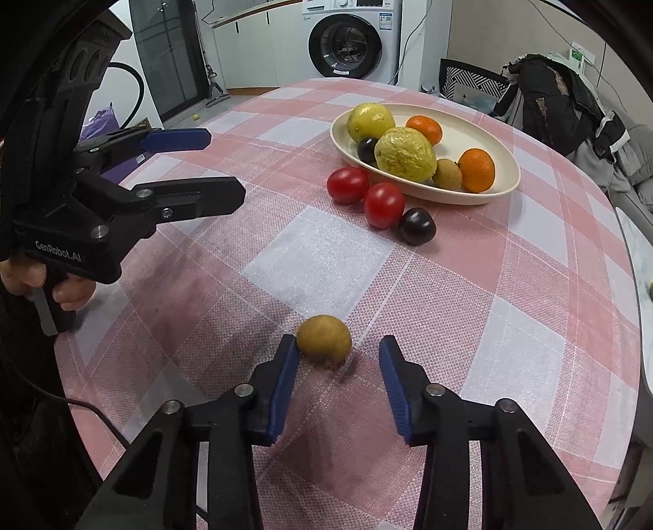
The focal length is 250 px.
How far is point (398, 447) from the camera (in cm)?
10.0
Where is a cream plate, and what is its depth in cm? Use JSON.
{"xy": [461, 135], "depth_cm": 24.0}
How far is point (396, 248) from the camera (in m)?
0.163
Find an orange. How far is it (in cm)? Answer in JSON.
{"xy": [429, 127], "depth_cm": 20.5}
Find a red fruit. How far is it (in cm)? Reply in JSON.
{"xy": [384, 203], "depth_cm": 15.1}
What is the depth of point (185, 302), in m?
0.146
